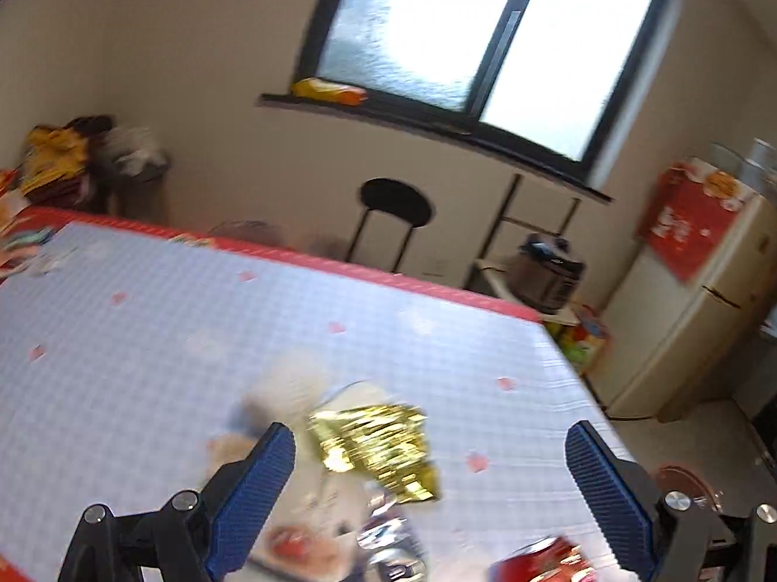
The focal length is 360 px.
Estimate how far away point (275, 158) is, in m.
1.130
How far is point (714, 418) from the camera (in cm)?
213.9
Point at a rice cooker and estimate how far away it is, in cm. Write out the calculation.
Pixel: (543, 274)
Edges: (517, 255), (575, 288)
Apparent size = √((575 − 517)² + (288 − 255)²) = 67 px
Physical size ≈ 26.0 cm
Depth = focal length × physical size / apparent size = 360 × 26.0 / 67 = 139.7 cm
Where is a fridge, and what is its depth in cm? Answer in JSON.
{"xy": [665, 325], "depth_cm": 143.8}
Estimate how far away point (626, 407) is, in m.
1.671
